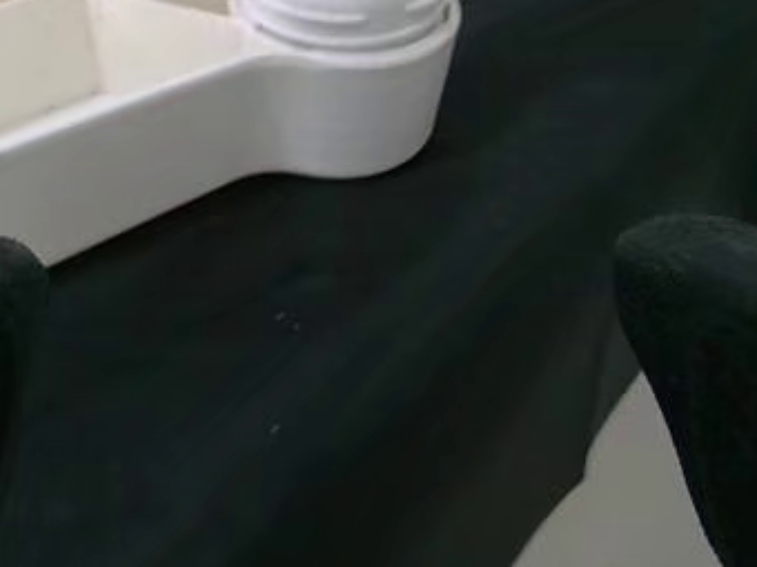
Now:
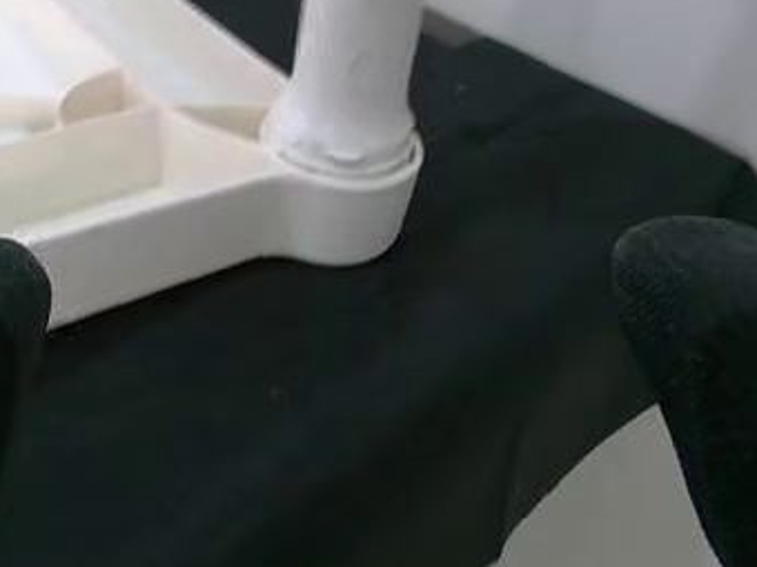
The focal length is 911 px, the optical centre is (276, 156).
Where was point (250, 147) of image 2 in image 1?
[216, 24]
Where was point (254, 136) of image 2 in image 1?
[221, 8]
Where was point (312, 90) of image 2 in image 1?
out of view
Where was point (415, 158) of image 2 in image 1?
[450, 18]
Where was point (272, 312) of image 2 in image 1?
[269, 251]
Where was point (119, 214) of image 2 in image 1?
[28, 137]
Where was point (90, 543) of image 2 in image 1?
out of view
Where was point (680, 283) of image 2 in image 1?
on the gripper
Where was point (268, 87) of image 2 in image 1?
out of view
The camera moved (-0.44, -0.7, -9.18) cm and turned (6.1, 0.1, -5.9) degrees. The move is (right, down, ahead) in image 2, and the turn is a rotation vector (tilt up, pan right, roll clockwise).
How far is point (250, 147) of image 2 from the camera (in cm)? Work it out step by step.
Same point in image 1: (216, 24)
Lens distortion: small
Corrected for the turn = (216, 24) rotated by (-6.1, -0.1, 5.9) degrees = (224, 116)
Disparity in y = 116 - 147 = -31 px
Pixels from centre = 116 - 156 = -40 px
Depth = (focal length * move down - pixels from centre * move ahead) / disparity = (911 * (-0.7) - (-40) * (-9.18)) / (-31) = (-637.7 - 367.2) / (-31) = -1004.9 / (-31) = 32.4 cm
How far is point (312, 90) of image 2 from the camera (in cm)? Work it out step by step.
Same point in image 1: out of view, so can't triangulate
Estimated depth ≈ 30.5 cm
